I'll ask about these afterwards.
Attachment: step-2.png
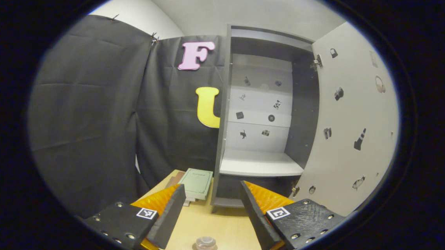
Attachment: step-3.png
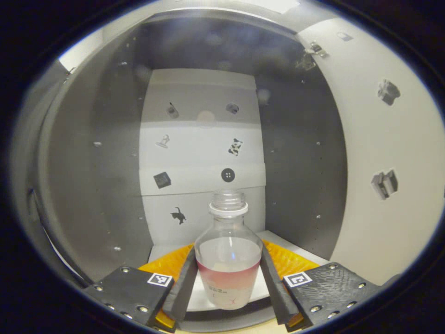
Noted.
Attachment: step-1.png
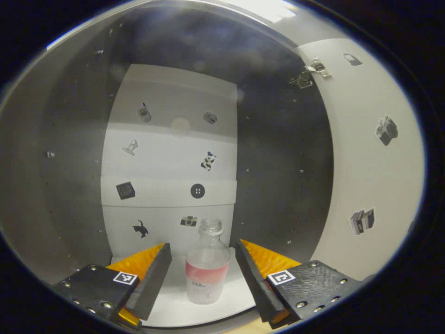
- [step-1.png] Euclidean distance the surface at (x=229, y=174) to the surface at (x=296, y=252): 12 inches
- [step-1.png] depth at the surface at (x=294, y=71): 10 inches
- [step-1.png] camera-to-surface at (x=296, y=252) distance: 9 inches
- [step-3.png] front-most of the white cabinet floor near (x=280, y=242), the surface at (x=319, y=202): The surface at (x=319, y=202)
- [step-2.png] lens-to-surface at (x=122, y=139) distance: 29 inches
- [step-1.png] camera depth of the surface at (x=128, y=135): 12 inches
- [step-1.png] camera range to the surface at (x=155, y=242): 13 inches
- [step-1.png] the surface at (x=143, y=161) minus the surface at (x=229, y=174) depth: -5 inches
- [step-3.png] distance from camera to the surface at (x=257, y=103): 19 inches
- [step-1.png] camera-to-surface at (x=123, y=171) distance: 11 inches
